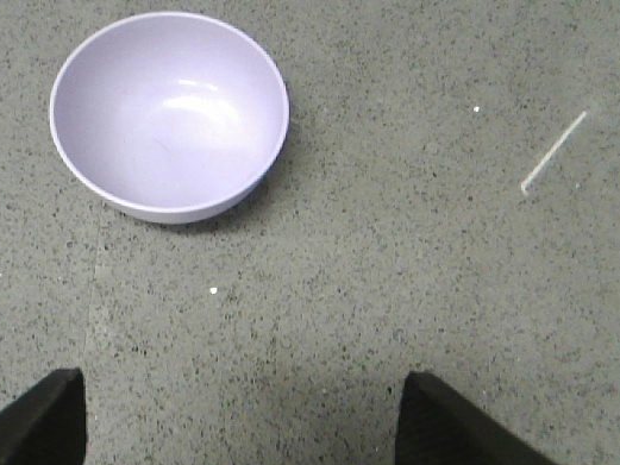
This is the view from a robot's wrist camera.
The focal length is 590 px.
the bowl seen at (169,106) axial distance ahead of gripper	12 in.
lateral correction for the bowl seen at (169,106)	Left.
